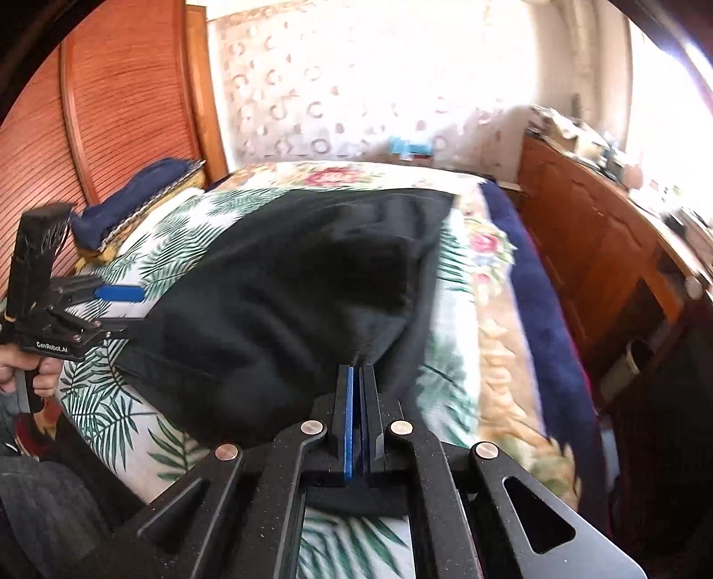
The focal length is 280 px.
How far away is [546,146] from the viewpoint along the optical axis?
3.606 feet

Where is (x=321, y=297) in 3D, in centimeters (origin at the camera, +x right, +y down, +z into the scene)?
(-2.4, -0.2, 19.7)

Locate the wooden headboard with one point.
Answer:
(125, 112)

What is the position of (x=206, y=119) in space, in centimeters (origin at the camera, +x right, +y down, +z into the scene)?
(-113.6, -138.7, 153.8)

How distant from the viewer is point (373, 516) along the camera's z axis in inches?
4.44

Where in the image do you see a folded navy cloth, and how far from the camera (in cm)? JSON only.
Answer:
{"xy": [134, 201], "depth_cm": 34.4}

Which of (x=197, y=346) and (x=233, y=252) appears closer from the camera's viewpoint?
(x=197, y=346)

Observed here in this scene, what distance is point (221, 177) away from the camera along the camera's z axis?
1.916m

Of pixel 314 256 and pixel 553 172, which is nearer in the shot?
pixel 314 256

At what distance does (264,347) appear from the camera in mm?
174

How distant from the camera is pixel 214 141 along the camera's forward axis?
1.711 m

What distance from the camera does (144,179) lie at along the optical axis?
35.2cm

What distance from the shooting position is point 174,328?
184mm

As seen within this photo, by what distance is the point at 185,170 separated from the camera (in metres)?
0.451

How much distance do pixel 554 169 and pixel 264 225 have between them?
1539 mm

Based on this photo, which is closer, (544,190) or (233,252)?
(233,252)

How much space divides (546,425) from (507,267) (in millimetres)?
422

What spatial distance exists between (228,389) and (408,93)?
1.928 metres

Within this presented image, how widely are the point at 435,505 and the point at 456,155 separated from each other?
2004 millimetres
